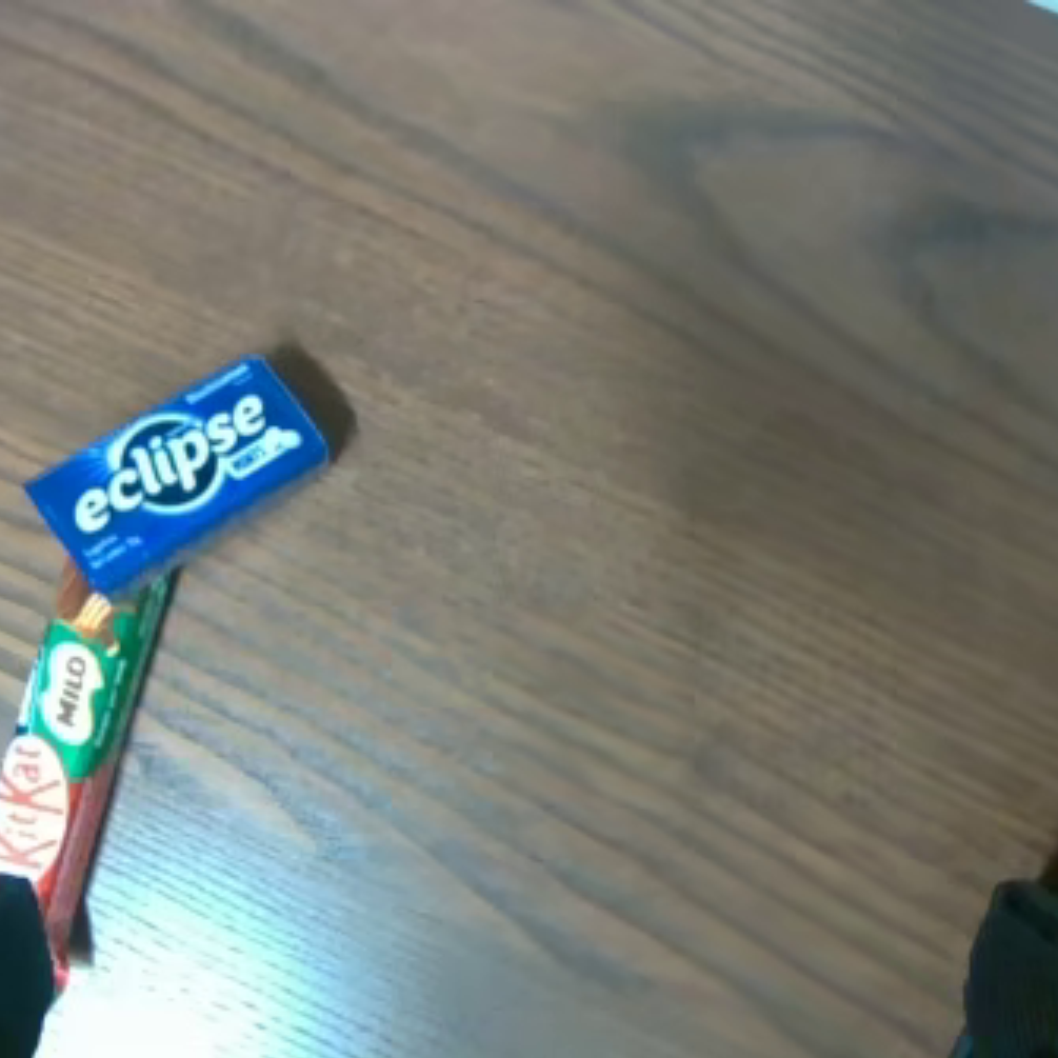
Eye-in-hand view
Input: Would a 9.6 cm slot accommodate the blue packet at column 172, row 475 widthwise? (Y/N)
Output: Y
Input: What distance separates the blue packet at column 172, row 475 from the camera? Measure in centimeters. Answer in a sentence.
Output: The range from the camera to the blue packet at column 172, row 475 is 28.8 cm.
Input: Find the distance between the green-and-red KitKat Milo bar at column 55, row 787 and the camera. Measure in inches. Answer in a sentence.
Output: From where the picture was taken, the green-and-red KitKat Milo bar at column 55, row 787 is about 11.4 in away.
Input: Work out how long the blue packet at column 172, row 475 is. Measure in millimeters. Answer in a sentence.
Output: At its longest, the blue packet at column 172, row 475 measures roughly 76 mm.
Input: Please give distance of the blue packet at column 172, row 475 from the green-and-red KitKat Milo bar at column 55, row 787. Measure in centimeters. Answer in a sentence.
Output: The real-world distance between the blue packet at column 172, row 475 and the green-and-red KitKat Milo bar at column 55, row 787 is approximately 9.5 cm.
